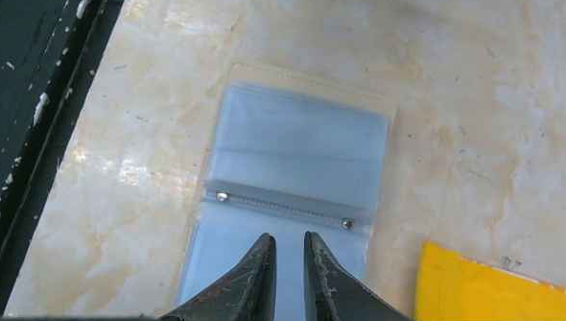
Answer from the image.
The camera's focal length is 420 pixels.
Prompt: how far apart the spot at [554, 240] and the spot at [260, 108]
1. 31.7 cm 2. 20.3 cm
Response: 2

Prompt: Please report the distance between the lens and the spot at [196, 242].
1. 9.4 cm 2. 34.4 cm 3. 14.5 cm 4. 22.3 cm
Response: 4

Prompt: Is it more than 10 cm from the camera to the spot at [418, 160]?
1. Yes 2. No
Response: 1

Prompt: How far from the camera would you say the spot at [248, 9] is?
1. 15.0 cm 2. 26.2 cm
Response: 2

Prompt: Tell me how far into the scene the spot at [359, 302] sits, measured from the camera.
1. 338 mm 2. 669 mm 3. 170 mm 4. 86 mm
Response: 4

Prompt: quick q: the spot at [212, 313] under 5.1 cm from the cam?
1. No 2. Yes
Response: 1

